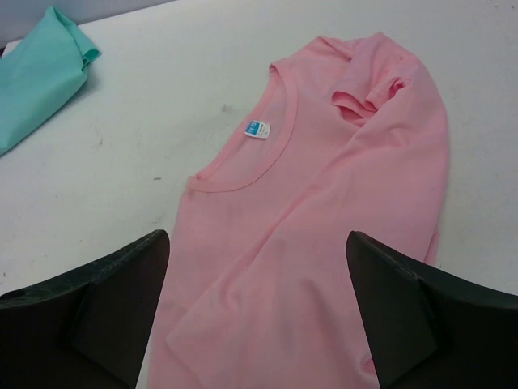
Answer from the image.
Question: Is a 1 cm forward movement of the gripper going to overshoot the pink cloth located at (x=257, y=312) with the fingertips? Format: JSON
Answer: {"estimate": false}

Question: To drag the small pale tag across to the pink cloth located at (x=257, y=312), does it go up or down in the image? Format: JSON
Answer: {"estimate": "down"}

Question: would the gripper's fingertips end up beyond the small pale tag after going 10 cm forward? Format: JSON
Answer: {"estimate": false}

